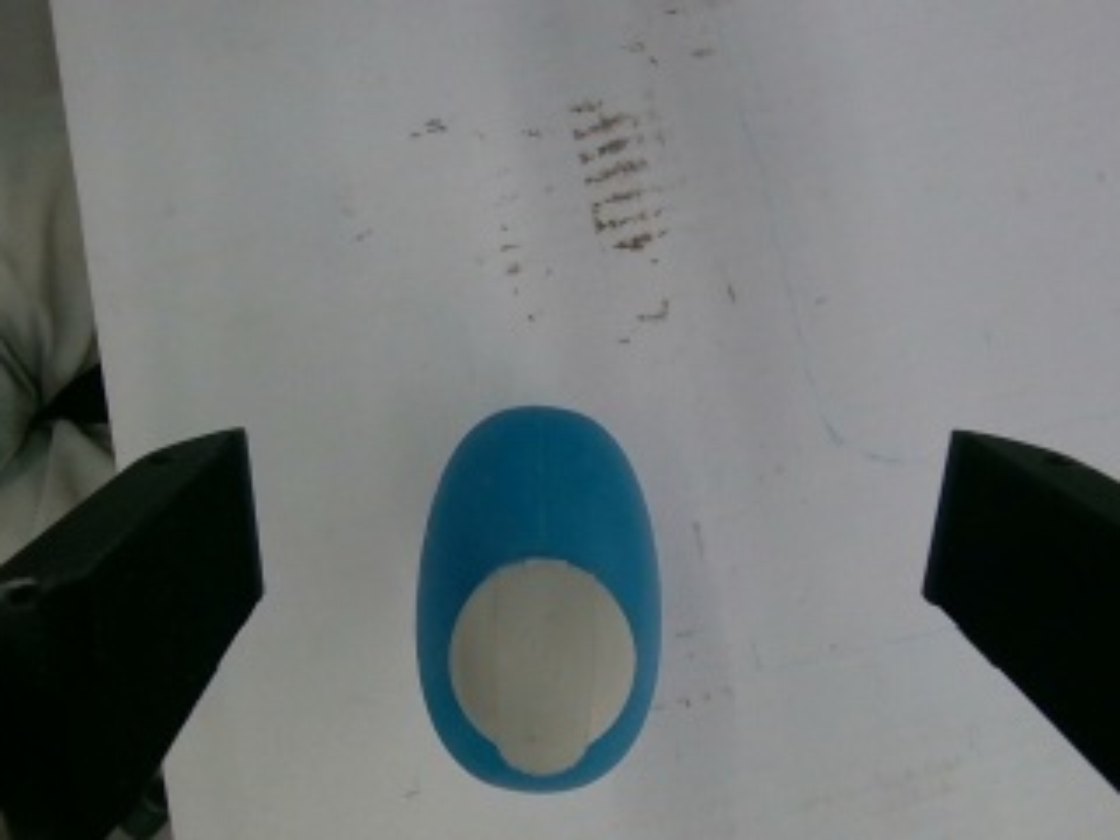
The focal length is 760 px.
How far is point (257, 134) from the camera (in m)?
0.34
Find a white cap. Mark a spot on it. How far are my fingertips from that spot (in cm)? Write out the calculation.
Where the fingertips would meet: at (580, 463), depth ≈ 11.2 cm
White cap: at (544, 666), depth ≈ 12.4 cm
Ahead = object depth - fingertip depth = 12.4 - 11.2 = 1.2 cm
Right of the fingertips ≈ -0.5 cm
Down from the fingertips ≈ 3.4 cm
Distance = √(ahead² + right² + down²) = √(1.2² + (-0.5)² + 3.4²) = 3.6 cm
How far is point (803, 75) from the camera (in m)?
0.34
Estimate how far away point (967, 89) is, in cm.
34.1
